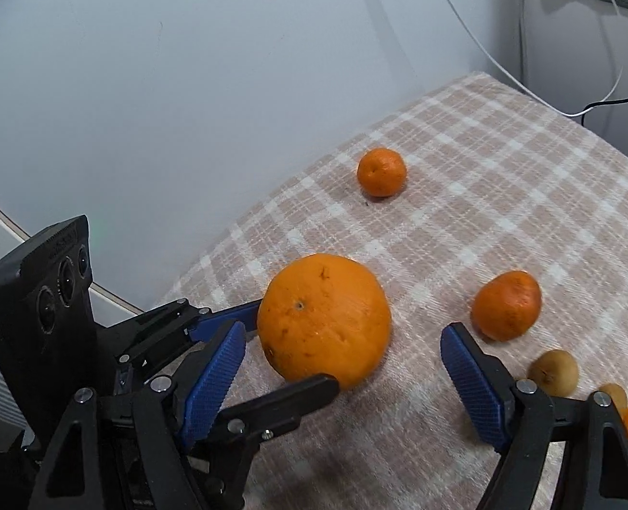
Is pixel (145, 65) less than 30 cm from the camera? Answer yes or no.
Answer:
Yes.
What's the camera depth reading for pixel (428, 182) in cm?
Answer:
21.4 cm.
Let me know the depth of pixel (541, 141). In cm, please.
Answer:
18.8 cm.
How much more distant than pixel (442, 374) is pixel (431, 168) in cm?
Answer:
7.8 cm.
Pixel (325, 43) and pixel (107, 304): which of them is farther from the lens?
Answer:
Pixel (107, 304).
